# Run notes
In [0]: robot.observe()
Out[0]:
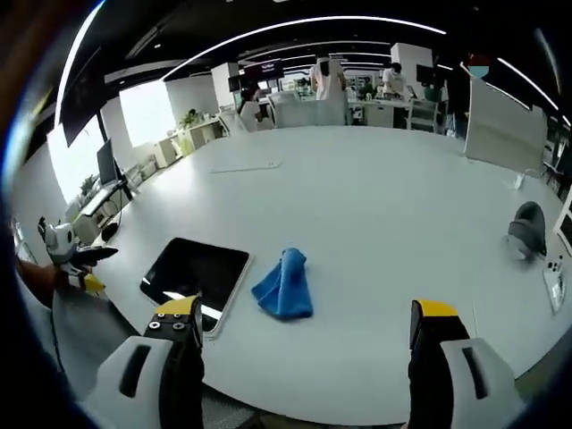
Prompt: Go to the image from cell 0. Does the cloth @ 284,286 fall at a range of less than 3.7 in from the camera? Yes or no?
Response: no

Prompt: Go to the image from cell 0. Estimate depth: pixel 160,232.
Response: 16.3 in

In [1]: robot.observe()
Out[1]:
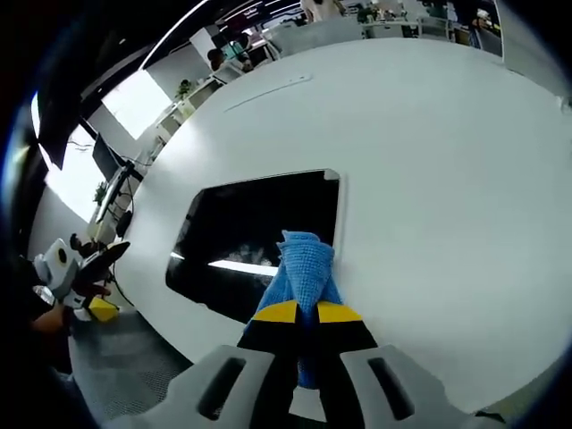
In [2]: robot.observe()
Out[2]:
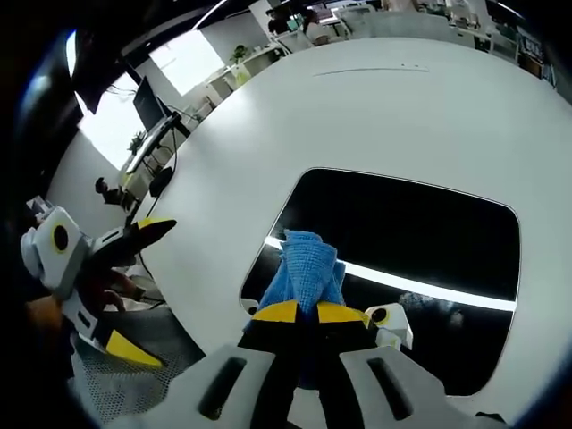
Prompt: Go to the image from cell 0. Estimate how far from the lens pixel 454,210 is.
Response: 12.9 in

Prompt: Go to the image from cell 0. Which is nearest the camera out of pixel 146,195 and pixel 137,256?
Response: pixel 137,256

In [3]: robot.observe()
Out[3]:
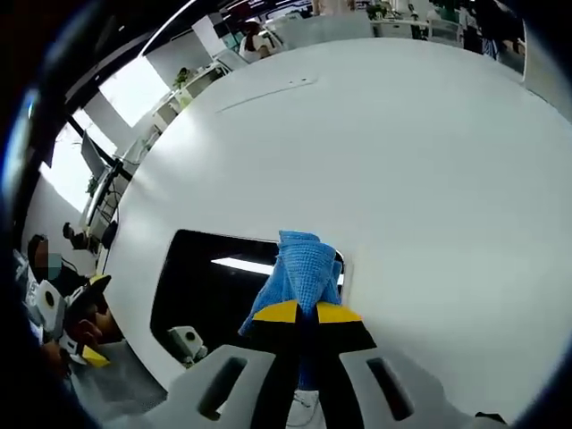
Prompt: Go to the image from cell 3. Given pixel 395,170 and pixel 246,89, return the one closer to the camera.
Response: pixel 395,170

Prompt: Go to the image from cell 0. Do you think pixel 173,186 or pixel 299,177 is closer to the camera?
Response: pixel 299,177

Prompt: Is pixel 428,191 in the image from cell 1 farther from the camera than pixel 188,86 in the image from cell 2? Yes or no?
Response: no

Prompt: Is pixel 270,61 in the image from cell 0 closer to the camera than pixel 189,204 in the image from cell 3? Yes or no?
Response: no

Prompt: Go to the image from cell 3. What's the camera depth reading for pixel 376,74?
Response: 10.9 in

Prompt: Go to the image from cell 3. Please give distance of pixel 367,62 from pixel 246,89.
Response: 13.8 in

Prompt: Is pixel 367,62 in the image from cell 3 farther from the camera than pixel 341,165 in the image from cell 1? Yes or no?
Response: yes

